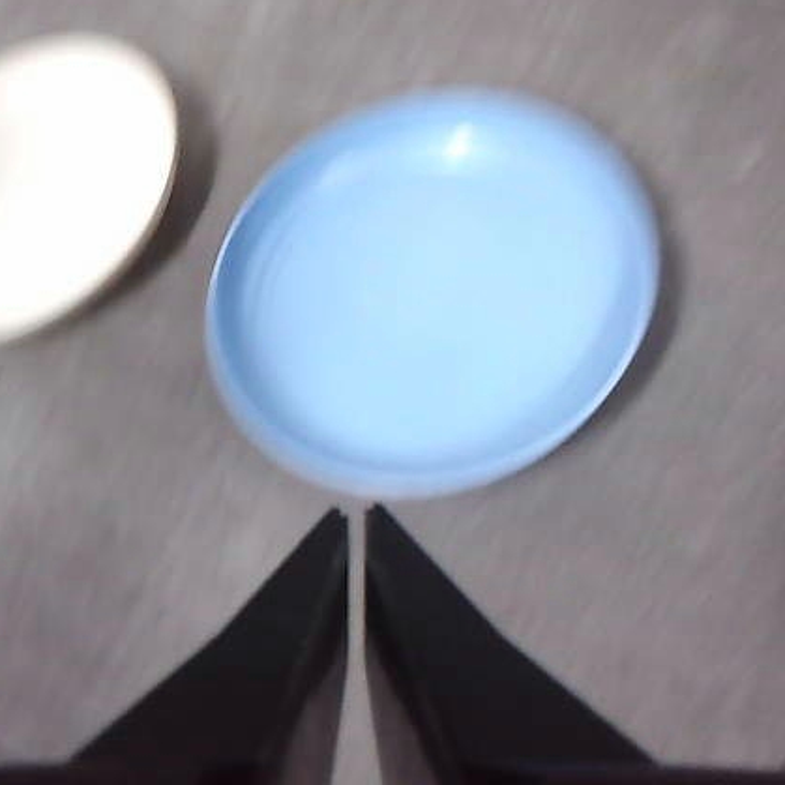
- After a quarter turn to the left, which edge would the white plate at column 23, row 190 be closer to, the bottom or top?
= bottom
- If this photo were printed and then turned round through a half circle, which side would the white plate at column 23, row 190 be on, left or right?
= right
